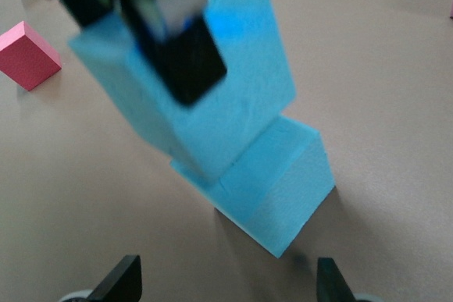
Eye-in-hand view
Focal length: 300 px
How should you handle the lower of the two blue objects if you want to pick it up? Wait until the blue object above it is clear, then close your fingers gently on two opposite sides.
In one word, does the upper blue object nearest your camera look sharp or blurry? Blurry
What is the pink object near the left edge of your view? A pink block
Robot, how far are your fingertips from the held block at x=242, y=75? 0.102 m away.
